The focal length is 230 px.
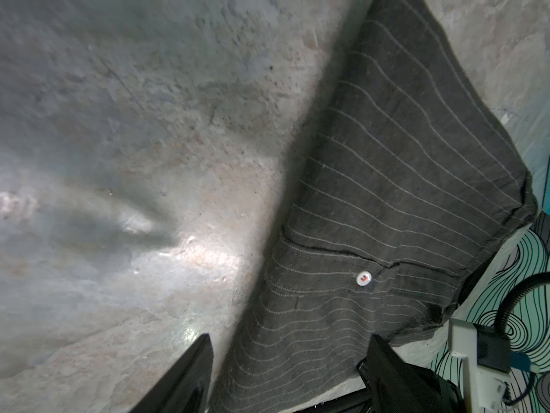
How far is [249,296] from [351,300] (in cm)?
8.9

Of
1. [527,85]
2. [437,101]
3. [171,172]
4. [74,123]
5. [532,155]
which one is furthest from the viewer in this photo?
[532,155]

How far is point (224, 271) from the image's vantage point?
135mm

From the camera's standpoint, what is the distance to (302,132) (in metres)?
0.12

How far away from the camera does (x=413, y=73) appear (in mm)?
114

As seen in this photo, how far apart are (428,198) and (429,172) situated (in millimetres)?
24

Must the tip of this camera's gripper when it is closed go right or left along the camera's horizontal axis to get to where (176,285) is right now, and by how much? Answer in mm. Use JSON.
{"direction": "left", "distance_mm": 57}

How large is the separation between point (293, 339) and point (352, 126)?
147 millimetres

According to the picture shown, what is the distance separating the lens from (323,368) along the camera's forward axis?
223mm

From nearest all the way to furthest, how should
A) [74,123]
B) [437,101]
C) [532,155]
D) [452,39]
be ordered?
[74,123] < [437,101] < [452,39] < [532,155]

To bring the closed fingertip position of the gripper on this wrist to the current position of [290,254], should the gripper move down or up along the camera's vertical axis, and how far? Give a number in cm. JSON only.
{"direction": "up", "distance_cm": 2.7}

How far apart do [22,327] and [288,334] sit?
0.14 meters

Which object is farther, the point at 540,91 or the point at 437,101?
the point at 540,91

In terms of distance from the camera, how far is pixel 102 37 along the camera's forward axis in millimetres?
76

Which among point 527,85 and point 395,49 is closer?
point 395,49

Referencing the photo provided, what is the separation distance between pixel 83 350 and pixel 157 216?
7.2cm

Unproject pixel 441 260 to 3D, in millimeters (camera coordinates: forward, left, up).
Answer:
(245, -186, -56)

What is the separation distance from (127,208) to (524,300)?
93.7 cm

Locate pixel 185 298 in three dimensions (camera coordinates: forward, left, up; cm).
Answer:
(13.0, 4.9, -4.8)

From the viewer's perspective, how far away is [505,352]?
0.21 meters

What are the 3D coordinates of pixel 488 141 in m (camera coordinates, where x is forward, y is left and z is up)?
(0.178, -0.174, 0.049)

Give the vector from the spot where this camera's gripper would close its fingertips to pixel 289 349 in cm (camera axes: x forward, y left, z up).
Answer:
(8.4, -0.7, -5.1)

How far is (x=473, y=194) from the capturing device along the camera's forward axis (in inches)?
8.24

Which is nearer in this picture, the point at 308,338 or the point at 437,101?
the point at 437,101

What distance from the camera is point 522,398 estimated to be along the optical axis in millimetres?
546

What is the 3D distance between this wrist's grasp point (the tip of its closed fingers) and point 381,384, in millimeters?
36

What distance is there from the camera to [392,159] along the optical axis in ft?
0.43
